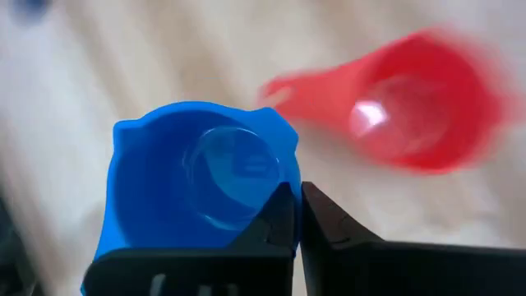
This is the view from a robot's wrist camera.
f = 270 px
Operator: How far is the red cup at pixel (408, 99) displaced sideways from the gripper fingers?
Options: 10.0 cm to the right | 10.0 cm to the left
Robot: 10.0 cm to the right
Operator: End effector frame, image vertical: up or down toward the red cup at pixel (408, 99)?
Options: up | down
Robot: up
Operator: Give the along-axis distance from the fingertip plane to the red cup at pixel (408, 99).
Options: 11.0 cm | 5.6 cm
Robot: 11.0 cm
